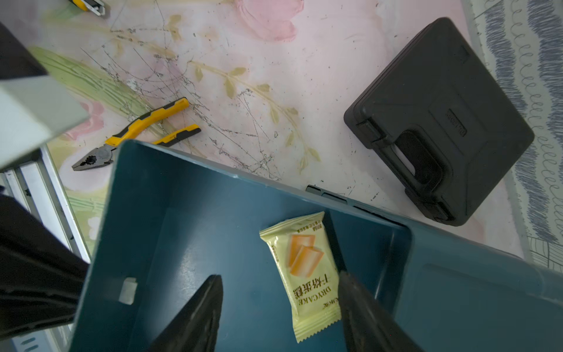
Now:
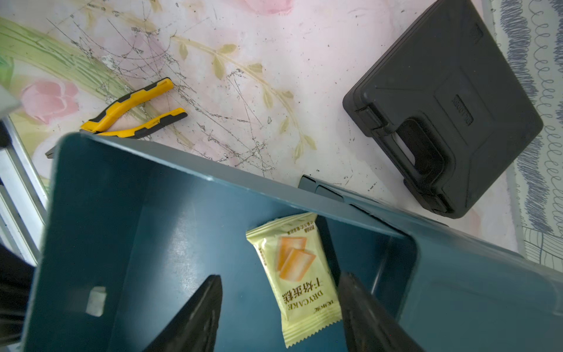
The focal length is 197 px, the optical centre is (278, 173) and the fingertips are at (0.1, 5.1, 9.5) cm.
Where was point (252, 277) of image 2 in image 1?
[264, 274]
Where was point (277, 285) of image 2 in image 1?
[288, 281]
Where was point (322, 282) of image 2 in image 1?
[330, 278]
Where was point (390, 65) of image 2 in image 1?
[386, 83]
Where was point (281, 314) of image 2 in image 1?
[292, 309]
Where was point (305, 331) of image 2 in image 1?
[315, 327]
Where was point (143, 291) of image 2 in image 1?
[165, 288]
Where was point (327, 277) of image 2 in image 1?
[335, 273]
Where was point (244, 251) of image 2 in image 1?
[258, 249]
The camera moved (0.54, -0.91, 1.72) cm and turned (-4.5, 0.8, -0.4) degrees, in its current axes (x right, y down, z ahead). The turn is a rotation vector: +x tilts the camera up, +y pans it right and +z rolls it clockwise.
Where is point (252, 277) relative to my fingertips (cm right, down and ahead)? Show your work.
In image 1: (264, 274)
Lens distortion: small
Without the rotation = (264, 274) rotated by (4.5, -0.8, 0.4) degrees = (261, 255)
Parallax in y = 255 − 277 = -22 px
Pixels from centre = 255 − 173 = 82 px
Depth = (focal length × move down − pixels from centre × move ahead) ÷ parallax = (197 × (-0.91) − 82 × 1.72) ÷ (-22) = (-179.27 − 141.04) ÷ (-22) = -320.31 ÷ (-22) = 14.6 cm
Right of the camera ≈ -1.9 cm
Down from the camera ≈ 7.1 cm
Offset = (right, down, depth) − fingertips = (-1.9, 7.1, 14.6) − (0.1, 5.1, 9.5) = (-2.0, 2.0, 5.1) cm
If I closed now, would that point be between the fingertips? no
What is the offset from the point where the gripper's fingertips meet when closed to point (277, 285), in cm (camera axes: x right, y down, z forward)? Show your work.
In image 1: (288, 281)
Lens distortion: small
Without the rotation = (288, 281) rotated by (4.5, -0.8, 0.4) degrees = (284, 262)
Parallax in y = 262 − 285 = -23 px
Pixels from centre = 262 − 173 = 89 px
Depth = (focal length × move down − pixels from centre × move ahead) ÷ parallax = (197 × (-0.91) − 89 × 1.72) ÷ (-23) = (-179.27 − 153.08) ÷ (-23) = -332.35 ÷ (-23) = 14.5 cm
Right of the camera ≈ -0.1 cm
Down from the camera ≈ 7.8 cm
Offset = (right, down, depth) − fingertips = (-0.1, 7.8, 14.5) − (0.1, 5.1, 9.5) = (-0.2, 2.7, 5.0) cm
If I closed now, would that point be between the fingertips? no
